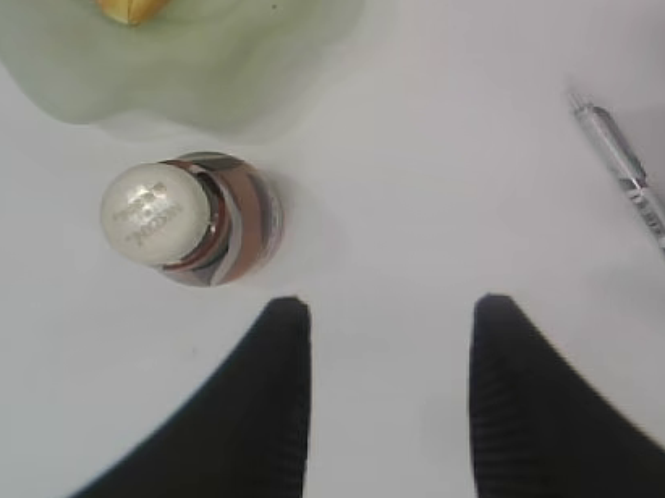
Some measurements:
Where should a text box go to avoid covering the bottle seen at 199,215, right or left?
right
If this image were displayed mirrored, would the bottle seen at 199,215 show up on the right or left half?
right
